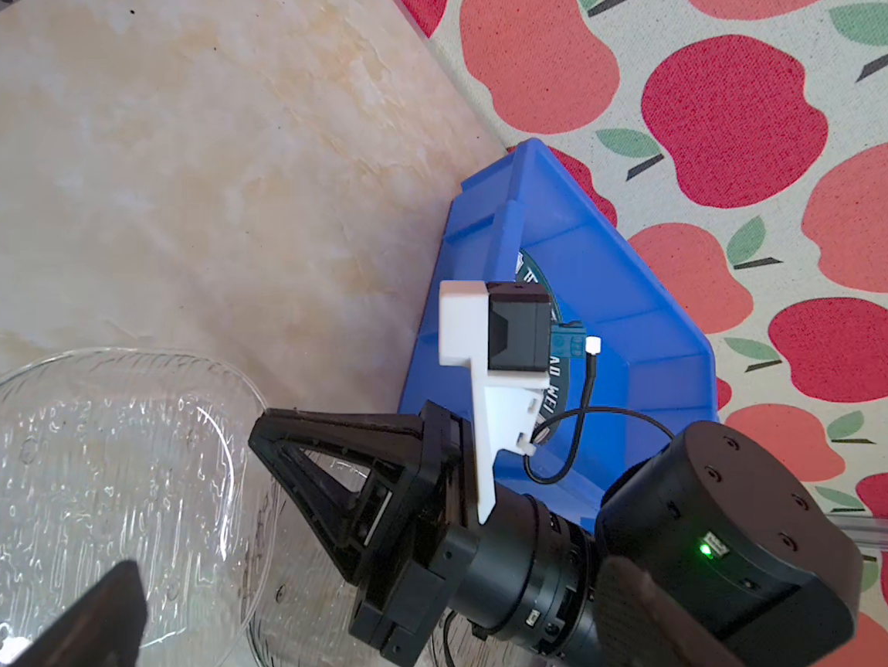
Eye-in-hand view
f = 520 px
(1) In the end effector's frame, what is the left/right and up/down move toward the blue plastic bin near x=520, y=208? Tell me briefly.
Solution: The gripper should go 4.6 inches right and 1.6 inches down.
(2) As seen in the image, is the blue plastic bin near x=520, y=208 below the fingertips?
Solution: No.
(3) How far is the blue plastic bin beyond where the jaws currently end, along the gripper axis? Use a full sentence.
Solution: Only counting the approach direction, the blue plastic bin is forward of the fingertip plane by 12.5 inches.
